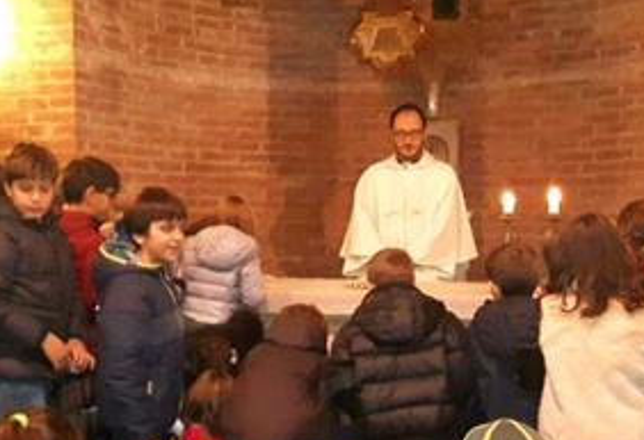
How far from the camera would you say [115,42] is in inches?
341

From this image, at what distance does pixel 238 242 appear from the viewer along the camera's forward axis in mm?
5126

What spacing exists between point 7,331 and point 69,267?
39 cm

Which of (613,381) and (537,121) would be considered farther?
(537,121)

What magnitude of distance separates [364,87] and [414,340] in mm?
6743

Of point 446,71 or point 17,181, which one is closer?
point 17,181

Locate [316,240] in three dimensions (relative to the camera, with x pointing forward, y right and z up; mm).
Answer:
(10545, -53, -191)

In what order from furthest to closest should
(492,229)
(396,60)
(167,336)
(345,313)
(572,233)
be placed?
(492,229)
(396,60)
(345,313)
(167,336)
(572,233)

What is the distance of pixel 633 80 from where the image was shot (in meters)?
9.41

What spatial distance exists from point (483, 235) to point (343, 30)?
2.32 meters

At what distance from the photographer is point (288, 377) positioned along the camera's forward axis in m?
4.08

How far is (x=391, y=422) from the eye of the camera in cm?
413

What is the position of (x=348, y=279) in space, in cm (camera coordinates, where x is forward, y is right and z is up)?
(659, 15, -34)

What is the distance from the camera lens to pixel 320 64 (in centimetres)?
1057

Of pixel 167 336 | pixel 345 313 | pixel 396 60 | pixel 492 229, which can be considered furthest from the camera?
pixel 492 229

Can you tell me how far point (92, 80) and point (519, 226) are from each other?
13.0 feet

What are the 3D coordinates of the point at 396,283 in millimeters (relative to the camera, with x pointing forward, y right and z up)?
(4181, 273, -235)

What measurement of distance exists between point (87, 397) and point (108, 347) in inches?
28.6

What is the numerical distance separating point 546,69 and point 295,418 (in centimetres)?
663

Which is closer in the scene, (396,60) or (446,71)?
(396,60)

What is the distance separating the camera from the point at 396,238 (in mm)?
7401

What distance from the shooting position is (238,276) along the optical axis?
5212 mm

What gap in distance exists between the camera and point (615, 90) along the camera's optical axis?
9557 millimetres
